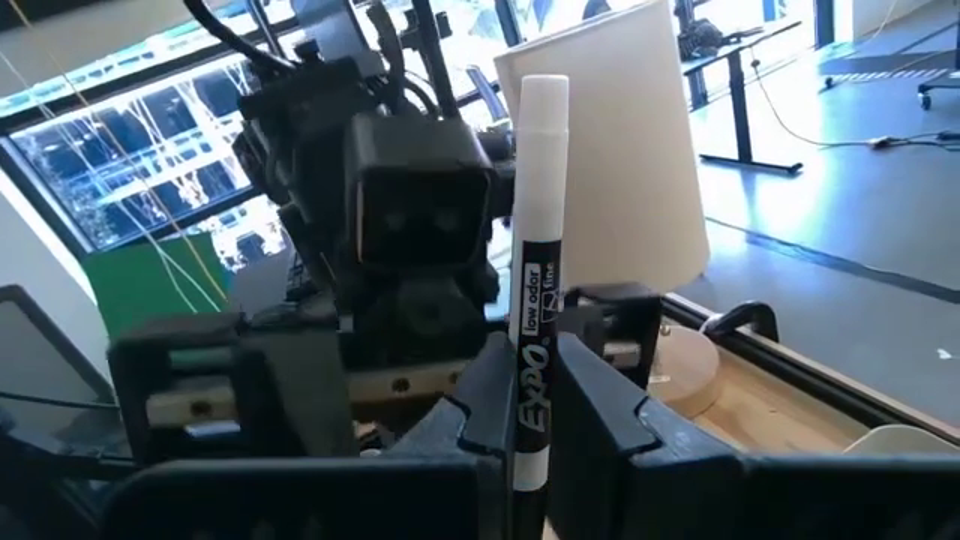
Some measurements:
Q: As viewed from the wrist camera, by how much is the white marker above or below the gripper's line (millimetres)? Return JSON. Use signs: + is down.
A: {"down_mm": -48}
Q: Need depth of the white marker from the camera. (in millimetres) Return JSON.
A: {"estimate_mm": 89}
